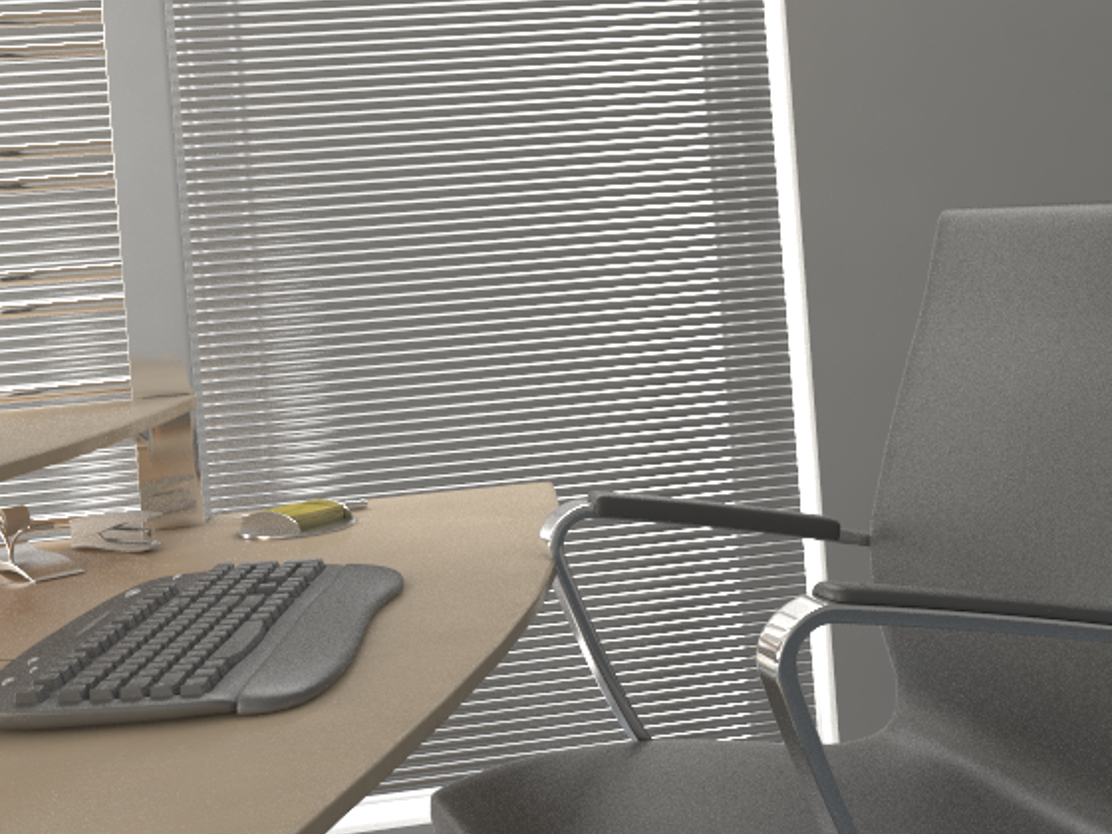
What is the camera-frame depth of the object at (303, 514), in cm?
211.0
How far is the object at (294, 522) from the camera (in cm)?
202.8
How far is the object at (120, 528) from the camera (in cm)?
197.6
